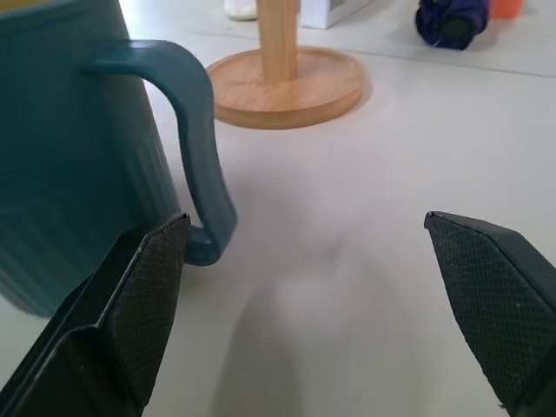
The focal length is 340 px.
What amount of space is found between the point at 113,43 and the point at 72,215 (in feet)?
0.159

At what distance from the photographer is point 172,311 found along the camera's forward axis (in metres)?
0.082

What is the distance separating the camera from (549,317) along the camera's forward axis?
5.7 centimetres

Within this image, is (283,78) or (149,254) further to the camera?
(283,78)

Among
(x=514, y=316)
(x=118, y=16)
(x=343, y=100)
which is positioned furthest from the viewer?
(x=343, y=100)

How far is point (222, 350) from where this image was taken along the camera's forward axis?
0.120m

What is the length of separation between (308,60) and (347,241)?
0.640ft

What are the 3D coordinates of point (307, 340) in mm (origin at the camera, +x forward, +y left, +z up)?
(122, -12, -47)

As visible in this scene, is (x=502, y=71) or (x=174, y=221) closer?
(x=174, y=221)

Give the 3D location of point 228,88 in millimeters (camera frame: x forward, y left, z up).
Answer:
(264, 34, 93)

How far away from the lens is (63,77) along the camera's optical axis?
79 mm

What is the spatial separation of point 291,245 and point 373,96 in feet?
0.540

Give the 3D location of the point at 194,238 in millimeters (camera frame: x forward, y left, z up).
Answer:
(112, 26, -10)

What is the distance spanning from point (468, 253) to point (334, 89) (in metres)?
0.192

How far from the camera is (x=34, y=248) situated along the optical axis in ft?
0.328

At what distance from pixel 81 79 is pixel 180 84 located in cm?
2.3

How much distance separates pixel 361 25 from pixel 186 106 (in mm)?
369

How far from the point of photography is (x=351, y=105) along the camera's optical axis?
24.7 cm

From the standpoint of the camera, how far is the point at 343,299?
0.132 meters

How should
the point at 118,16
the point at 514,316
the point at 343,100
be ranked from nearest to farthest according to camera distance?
the point at 514,316 < the point at 118,16 < the point at 343,100

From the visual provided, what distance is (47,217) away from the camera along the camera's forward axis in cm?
9.5

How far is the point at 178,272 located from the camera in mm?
89
